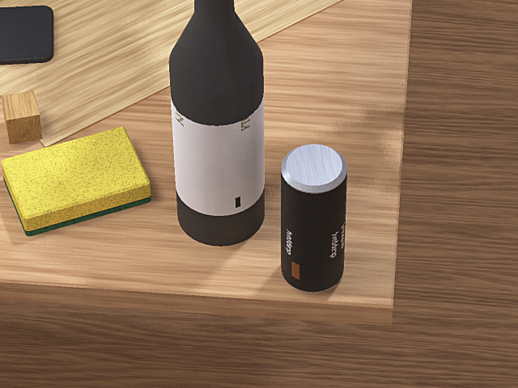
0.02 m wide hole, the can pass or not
No.
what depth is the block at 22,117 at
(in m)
Approx. 1.86 m.
